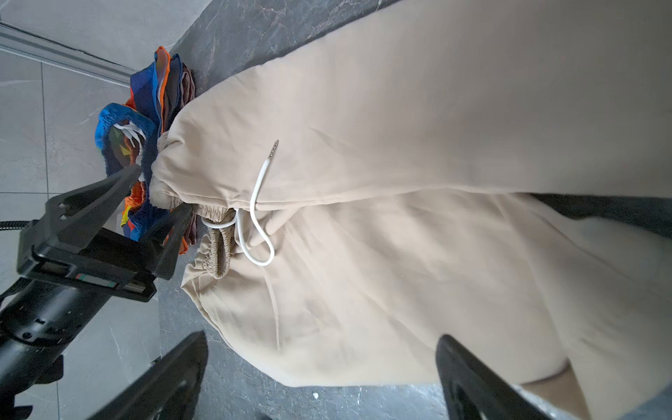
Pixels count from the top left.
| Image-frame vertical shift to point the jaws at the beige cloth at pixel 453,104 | up |
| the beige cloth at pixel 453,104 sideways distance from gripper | 9.3 cm right |
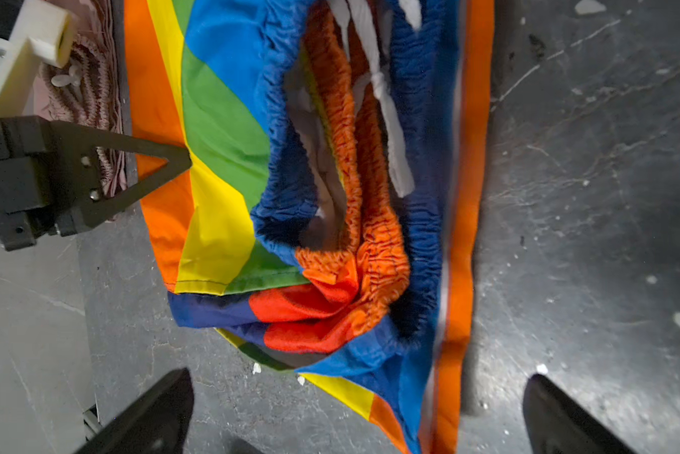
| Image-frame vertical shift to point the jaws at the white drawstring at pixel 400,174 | up |
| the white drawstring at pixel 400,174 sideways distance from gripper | 1.7 cm right |
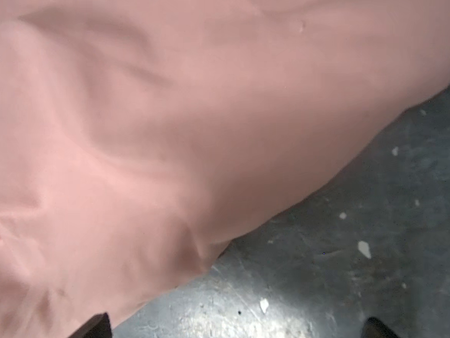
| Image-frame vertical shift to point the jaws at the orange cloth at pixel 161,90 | up |
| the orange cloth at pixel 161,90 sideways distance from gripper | 3.3 cm left |
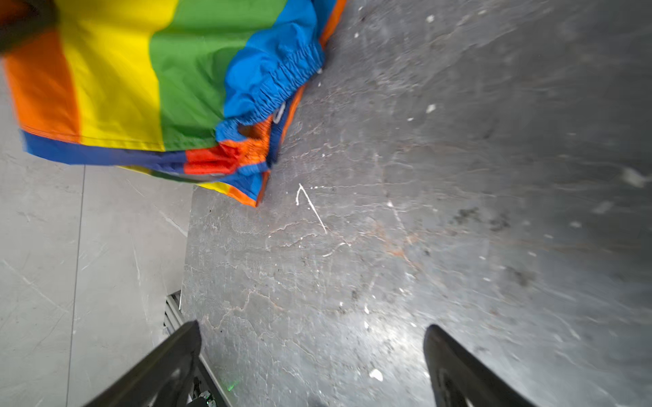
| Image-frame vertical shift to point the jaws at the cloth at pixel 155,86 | up |
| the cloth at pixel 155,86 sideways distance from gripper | 15.4 cm left |
